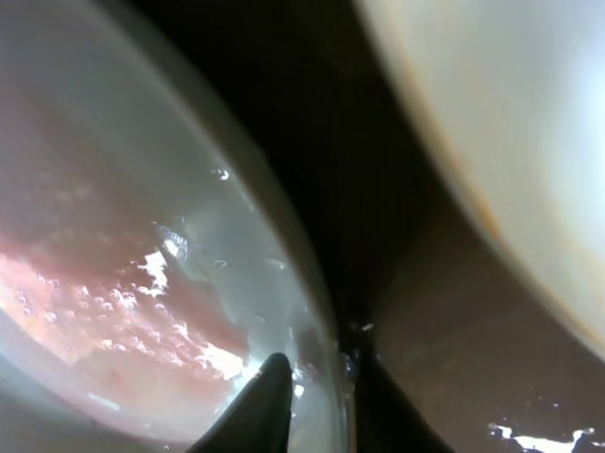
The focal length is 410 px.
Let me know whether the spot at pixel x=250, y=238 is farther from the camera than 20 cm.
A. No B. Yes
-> A
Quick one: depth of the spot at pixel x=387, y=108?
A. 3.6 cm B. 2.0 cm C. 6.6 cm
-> C
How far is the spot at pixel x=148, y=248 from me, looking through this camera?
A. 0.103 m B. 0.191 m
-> A
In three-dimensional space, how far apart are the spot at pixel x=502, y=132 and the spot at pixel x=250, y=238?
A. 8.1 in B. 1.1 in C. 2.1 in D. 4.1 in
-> C
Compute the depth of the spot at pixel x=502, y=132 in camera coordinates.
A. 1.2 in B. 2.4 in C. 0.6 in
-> B
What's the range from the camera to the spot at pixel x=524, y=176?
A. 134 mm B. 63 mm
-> B
